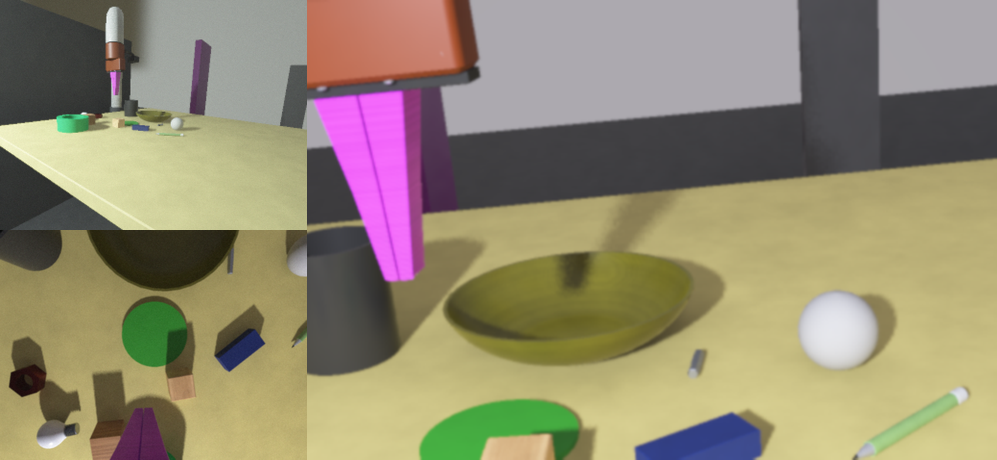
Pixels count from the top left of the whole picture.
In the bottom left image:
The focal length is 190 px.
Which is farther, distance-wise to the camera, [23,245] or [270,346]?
[270,346]

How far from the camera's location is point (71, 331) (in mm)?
271

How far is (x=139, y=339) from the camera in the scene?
273mm

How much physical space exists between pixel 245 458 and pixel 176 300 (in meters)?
0.290

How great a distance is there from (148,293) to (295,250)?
0.197m

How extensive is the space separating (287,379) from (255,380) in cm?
5.3

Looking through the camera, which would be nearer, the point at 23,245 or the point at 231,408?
the point at 23,245

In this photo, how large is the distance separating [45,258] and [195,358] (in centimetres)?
24.5

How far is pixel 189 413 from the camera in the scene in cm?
29.8

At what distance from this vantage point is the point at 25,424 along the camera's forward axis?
28.9 cm

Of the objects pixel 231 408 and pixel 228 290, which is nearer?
pixel 228 290

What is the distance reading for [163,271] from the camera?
0.832ft

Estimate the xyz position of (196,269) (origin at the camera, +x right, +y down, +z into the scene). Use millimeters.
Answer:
(57, -99, 244)

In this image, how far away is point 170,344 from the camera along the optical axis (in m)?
0.276

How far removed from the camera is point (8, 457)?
296mm

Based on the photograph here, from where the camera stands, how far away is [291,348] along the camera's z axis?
29.0 cm

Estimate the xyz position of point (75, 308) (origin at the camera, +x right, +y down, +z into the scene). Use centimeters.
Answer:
(-11.3, -5.3, 26.6)
